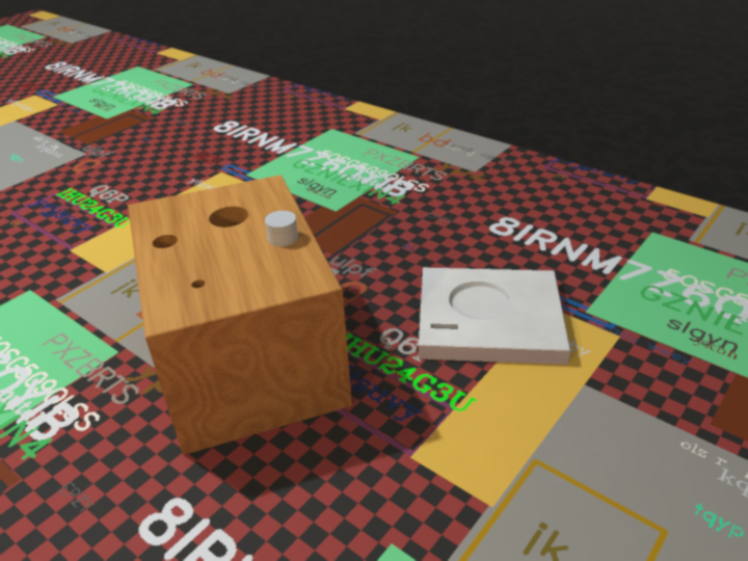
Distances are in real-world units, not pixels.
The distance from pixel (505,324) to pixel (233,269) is 15.6 centimeters.
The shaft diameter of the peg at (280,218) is 1.5 centimeters.
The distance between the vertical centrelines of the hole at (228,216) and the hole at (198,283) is 5.8 centimeters.
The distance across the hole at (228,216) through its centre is 2.1 centimeters.
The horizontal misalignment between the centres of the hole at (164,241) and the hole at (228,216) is 3.6 centimeters.
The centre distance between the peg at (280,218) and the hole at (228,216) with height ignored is 3.8 centimeters.
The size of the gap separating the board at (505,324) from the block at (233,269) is 4.5 centimeters.
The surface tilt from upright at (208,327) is 2°.
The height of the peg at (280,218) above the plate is 1.1 centimeters.
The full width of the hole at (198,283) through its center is 0.6 centimeters.
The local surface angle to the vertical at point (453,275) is 90°.
